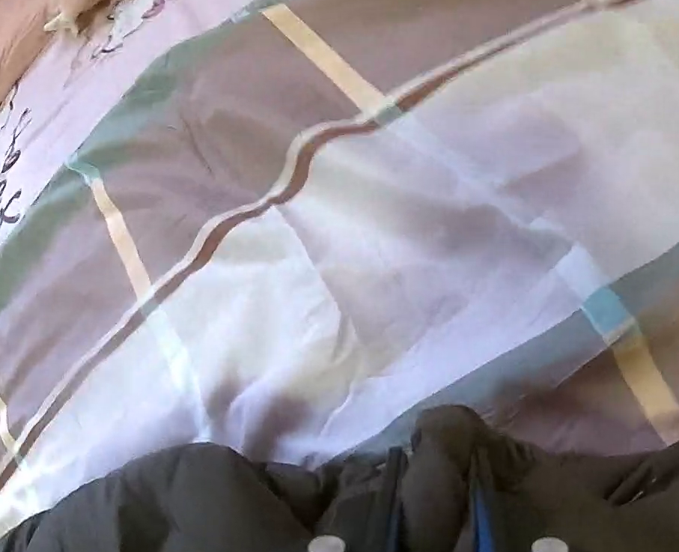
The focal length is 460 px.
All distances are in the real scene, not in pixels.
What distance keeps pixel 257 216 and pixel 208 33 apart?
195 mm

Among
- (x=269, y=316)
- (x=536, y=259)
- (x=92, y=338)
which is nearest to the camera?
(x=536, y=259)

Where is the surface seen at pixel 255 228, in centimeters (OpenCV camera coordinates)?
(-4.7, -2.7, 25.4)

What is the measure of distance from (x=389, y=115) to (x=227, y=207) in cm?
10.6

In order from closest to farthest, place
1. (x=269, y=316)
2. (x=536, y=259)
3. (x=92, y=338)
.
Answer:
(x=536, y=259), (x=269, y=316), (x=92, y=338)

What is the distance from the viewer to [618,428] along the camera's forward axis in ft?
0.507

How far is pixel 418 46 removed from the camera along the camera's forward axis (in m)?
0.251

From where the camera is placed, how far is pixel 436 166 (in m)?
0.221

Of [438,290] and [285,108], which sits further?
[285,108]

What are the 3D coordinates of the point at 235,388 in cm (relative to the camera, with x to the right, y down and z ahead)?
(-5.5, 5.6, 23.0)

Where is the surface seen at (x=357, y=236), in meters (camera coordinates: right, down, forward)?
(0.008, -0.019, 0.226)

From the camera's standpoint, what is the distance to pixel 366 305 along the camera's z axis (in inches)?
8.40

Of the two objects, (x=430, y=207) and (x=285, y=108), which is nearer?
(x=430, y=207)

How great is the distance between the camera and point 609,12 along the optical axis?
0.704ft

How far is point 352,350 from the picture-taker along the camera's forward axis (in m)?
0.210

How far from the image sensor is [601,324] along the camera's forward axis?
0.169 metres

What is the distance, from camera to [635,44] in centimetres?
20.3

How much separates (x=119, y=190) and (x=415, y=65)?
0.226 m

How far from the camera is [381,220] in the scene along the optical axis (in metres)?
0.223

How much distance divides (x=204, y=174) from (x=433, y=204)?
0.151m

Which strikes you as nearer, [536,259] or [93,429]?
[536,259]

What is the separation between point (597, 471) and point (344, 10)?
0.310m

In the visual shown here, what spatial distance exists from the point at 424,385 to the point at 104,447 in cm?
21.5
